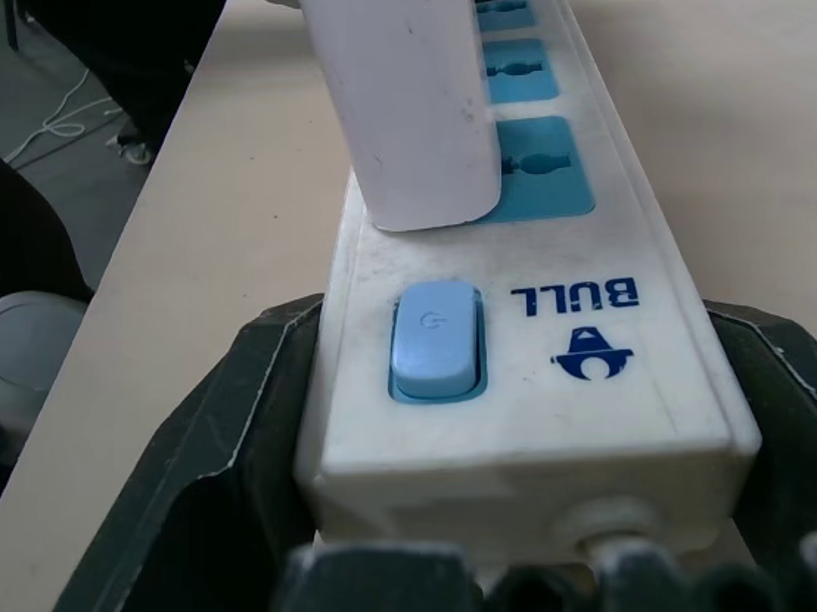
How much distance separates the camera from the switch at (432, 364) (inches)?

Looks like 2.8 inches.

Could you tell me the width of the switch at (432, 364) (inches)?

About 0.4 inches.

